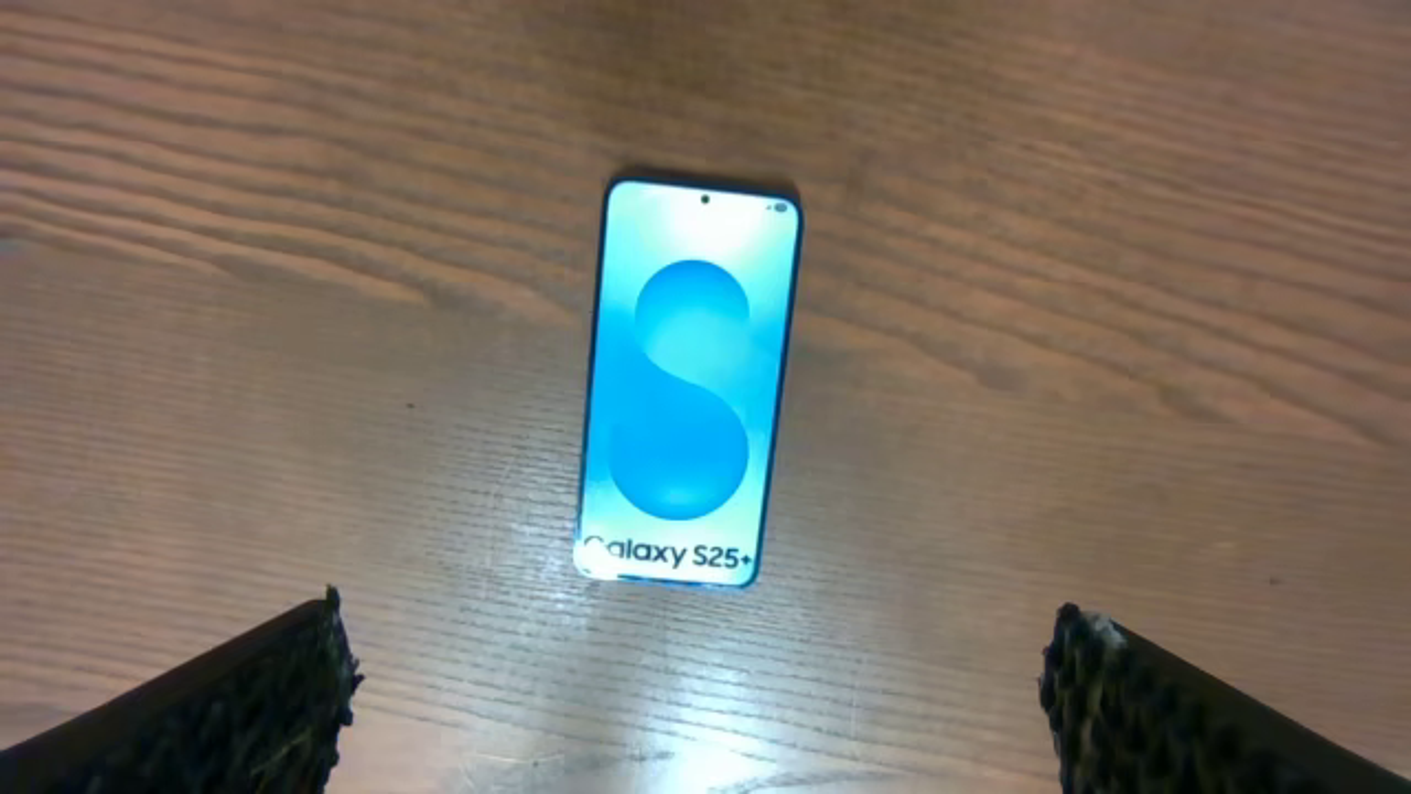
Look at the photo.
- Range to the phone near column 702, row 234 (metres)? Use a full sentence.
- From where the picture was taken, the phone near column 702, row 234 is about 0.267 metres away.
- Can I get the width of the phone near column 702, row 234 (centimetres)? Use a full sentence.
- From the image, the width of the phone near column 702, row 234 is estimated at 7.4 centimetres.
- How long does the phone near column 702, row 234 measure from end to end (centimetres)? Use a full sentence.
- A ruler laid along the phone near column 702, row 234 would read about 15.9 centimetres.
